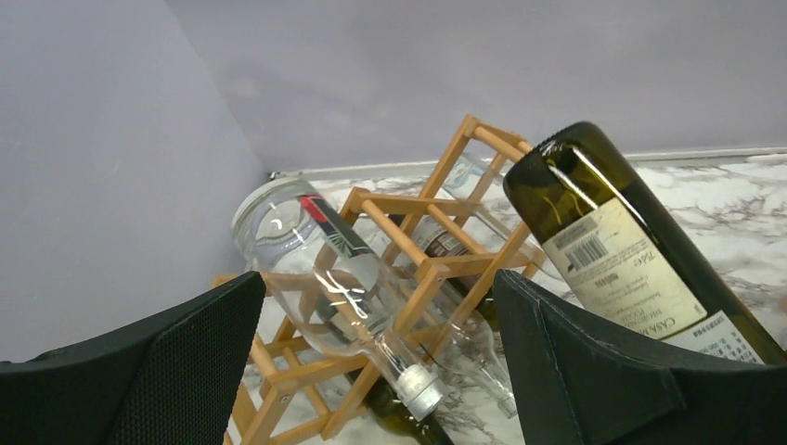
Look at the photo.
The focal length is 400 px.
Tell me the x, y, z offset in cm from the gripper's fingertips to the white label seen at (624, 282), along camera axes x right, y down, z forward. (13.7, 1.3, 7.9)
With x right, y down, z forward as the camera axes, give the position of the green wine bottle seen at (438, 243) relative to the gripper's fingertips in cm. (5.6, 0.0, 32.6)
